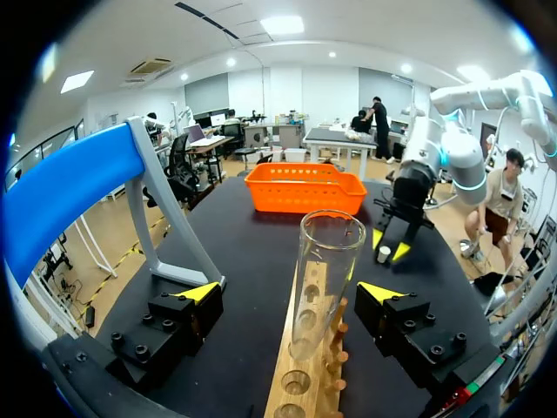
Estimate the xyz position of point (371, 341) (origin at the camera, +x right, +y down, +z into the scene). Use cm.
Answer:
(11.1, 16.4, 18.6)

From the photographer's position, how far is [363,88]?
385.4cm

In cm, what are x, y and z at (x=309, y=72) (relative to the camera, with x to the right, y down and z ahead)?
(59.0, -390.9, 381.9)

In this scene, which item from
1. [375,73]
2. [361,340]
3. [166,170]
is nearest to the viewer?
[361,340]

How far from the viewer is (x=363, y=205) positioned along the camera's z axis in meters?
0.491

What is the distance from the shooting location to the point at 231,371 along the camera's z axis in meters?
0.158

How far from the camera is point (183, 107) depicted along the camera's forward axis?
14.814 feet

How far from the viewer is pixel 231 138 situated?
210.7 centimetres

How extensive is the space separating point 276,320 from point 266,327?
1.8 centimetres

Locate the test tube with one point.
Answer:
(324,279)

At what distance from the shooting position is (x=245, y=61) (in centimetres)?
326.5

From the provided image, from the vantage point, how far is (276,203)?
45.0cm

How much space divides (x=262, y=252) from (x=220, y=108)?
586.7 cm

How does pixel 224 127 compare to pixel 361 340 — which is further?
pixel 224 127

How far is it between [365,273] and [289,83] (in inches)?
205.20

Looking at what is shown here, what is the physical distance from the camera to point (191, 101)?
4.559m

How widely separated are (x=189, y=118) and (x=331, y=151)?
3.065m

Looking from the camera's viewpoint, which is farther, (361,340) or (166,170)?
(166,170)
